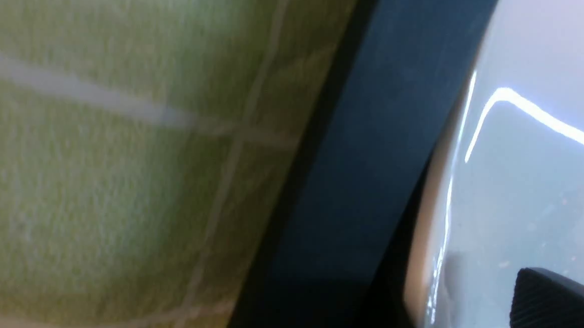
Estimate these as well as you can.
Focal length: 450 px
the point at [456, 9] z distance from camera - 3 inches
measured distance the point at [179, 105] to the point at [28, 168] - 1 inch
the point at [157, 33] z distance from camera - 3 inches
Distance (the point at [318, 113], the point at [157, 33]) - 1 inch
